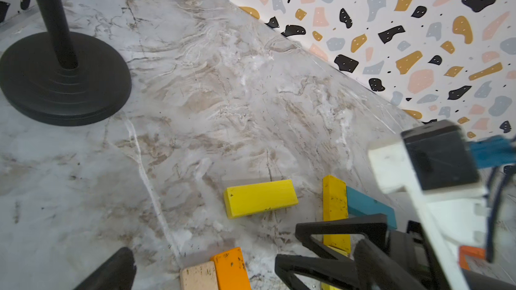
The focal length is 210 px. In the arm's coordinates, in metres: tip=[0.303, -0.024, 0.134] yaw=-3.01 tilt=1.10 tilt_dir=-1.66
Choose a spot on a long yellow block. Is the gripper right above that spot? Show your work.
Long yellow block: at (253, 198)
Going straight down, the gripper lands at: (184, 270)
Error right in the picture ≈ 0.067 m
Error up in the picture ≈ 0.067 m
Picture right, in the arm's axes = (cos(yaw), sin(yaw)) = (cos(-3.01), sin(-3.01)) = (-0.991, -0.131)
Picture up, in the arm's axes = (-sin(yaw), cos(yaw)) = (0.131, -0.991)
Move = error right × picture right + error up × picture up = 0.067 × (-0.991, -0.131) + 0.067 × (0.131, -0.991) = (-0.058, -0.075) m
Goal = tip + move = (0.303, -0.024) + (-0.058, -0.075) = (0.245, -0.099) m
Distance to move = √((-0.058)² + (-0.075)²) = 0.095 m
Lined up (within 0.02 m)? 0.095 ≥ 0.02, so no
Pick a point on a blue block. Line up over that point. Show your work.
Blue block: at (362, 206)
Going straight down, the gripper lands at: (184, 270)
Error right in the picture ≈ 0.238 m
Error up in the picture ≈ 0.077 m
Picture right, in the arm's axes = (cos(yaw), sin(yaw)) = (cos(-3.01), sin(-3.01)) = (-0.991, -0.131)
Picture up, in the arm's axes = (-sin(yaw), cos(yaw)) = (0.131, -0.991)
Move = error right × picture right + error up × picture up = 0.238 × (-0.991, -0.131) + 0.077 × (0.131, -0.991) = (-0.226, -0.107) m
Goal = tip + move = (0.303, -0.024) + (-0.226, -0.107) = (0.077, -0.131) m
Distance to move = √((-0.226)² + (-0.107)²) = 0.250 m
Already lined up (within 0.02 m)? 0.250 ≥ 0.02, so no
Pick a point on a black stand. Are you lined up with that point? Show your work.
Black stand: at (64, 77)
Going straight down, the gripper lands at: (184, 270)
Error right in the picture ≈ -0.145 m
Error up in the picture ≈ 0.155 m
Picture right, in the arm's axes = (cos(yaw), sin(yaw)) = (cos(-3.01), sin(-3.01)) = (-0.991, -0.131)
Picture up, in the arm's axes = (-sin(yaw), cos(yaw)) = (0.131, -0.991)
Move = error right × picture right + error up × picture up = -0.145 × (-0.991, -0.131) + 0.155 × (0.131, -0.991) = (0.164, -0.135) m
Goal = tip + move = (0.303, -0.024) + (0.164, -0.135) = (0.467, -0.159) m
Distance to move = √(0.164² + (-0.135)²) = 0.212 m
Lined up (within 0.02 m)? 0.212 ≥ 0.02, so no
